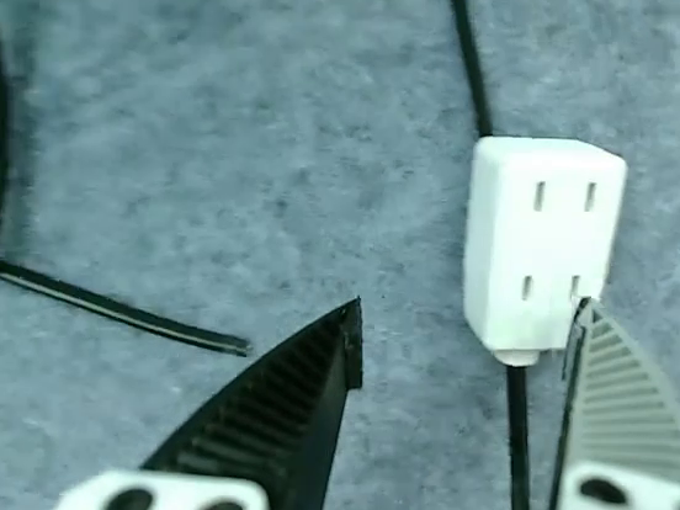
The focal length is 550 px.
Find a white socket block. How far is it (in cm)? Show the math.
Location: (542, 240)
Edges: (465, 245), (609, 258)
Apparent size = √((609 − 465)² + (258 − 245)²) = 145 px
Real size ≈ 3.4 cm
Depth = focal length × real size / apparent size = 550 × 3.4 / 145 = 12.9 cm
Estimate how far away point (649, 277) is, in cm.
15.0
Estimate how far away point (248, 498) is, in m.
0.073
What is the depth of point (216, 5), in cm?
12.9
